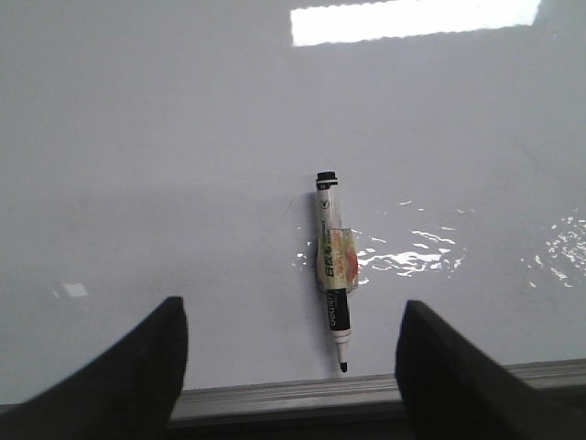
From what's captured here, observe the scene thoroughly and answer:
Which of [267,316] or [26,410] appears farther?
[267,316]

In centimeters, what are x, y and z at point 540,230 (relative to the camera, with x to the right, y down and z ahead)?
(18.4, 2.1, 34.0)

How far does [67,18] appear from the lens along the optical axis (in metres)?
0.338

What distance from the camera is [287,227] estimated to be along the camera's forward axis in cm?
33.3

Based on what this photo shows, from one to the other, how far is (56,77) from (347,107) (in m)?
0.216

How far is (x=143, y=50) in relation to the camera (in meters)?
0.338

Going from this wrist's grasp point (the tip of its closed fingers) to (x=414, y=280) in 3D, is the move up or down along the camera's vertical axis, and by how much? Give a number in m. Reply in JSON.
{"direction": "down", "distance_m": 0.025}

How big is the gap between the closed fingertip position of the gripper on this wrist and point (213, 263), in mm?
220

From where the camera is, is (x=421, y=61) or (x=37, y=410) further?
(x=421, y=61)

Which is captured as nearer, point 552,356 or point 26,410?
point 26,410

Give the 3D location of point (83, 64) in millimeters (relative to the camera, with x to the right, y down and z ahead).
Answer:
(-154, -101, 336)

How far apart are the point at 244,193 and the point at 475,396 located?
269 mm

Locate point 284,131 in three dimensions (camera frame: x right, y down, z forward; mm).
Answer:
(-7, -52, 338)

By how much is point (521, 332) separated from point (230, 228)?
0.226 m

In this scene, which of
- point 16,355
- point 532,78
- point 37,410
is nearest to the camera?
point 37,410

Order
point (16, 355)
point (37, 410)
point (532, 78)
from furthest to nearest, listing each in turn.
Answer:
point (532, 78) → point (16, 355) → point (37, 410)

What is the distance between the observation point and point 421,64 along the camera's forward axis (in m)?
0.345

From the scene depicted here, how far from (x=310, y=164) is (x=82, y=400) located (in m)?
0.278

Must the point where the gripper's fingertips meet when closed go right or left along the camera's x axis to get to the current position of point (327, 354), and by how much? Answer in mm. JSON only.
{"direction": "right", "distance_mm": 25}

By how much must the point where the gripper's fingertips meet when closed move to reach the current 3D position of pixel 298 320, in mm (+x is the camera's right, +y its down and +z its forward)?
(4, 53, 212)

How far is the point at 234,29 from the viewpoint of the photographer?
0.342 meters

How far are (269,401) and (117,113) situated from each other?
0.235 metres

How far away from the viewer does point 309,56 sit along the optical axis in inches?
13.48

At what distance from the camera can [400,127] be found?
1.118ft

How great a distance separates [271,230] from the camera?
33.2cm

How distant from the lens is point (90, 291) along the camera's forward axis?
0.324 meters

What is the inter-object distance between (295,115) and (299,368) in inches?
7.31
